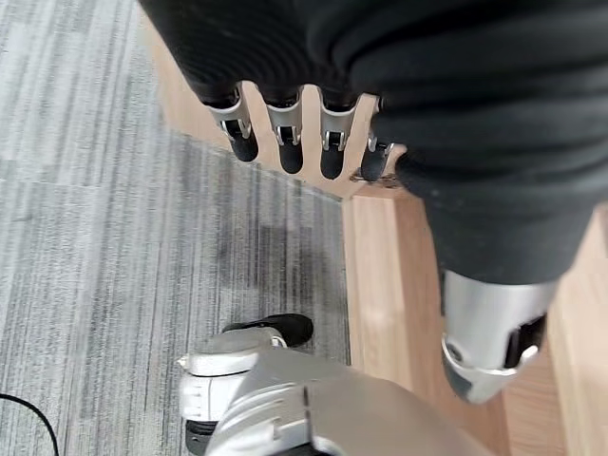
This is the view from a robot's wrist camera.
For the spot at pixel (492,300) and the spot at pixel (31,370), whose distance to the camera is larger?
the spot at pixel (31,370)
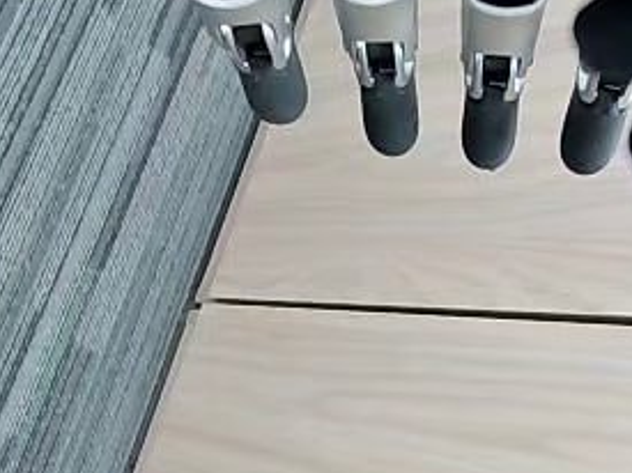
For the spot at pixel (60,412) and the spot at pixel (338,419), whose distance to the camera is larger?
the spot at pixel (60,412)
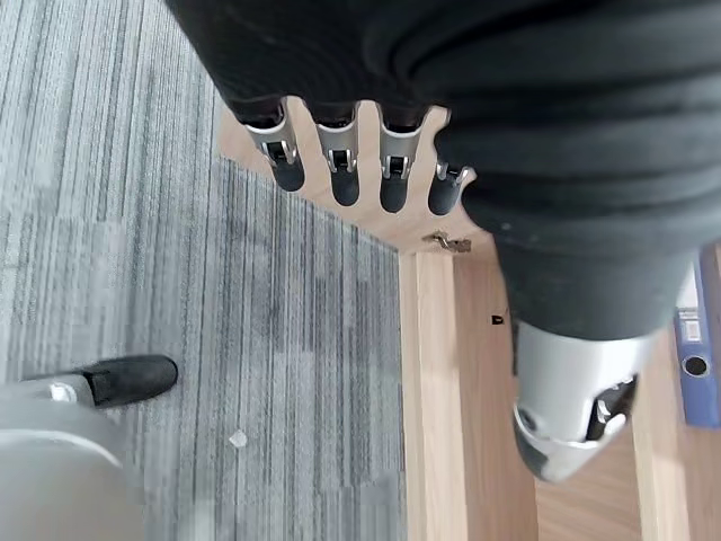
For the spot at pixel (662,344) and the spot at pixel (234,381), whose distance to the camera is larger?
the spot at pixel (234,381)
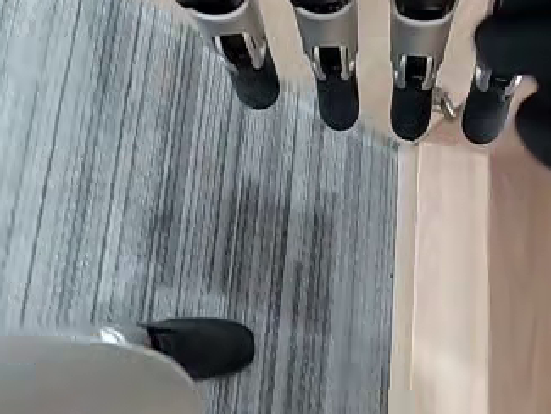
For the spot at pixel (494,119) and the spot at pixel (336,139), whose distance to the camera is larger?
the spot at pixel (336,139)
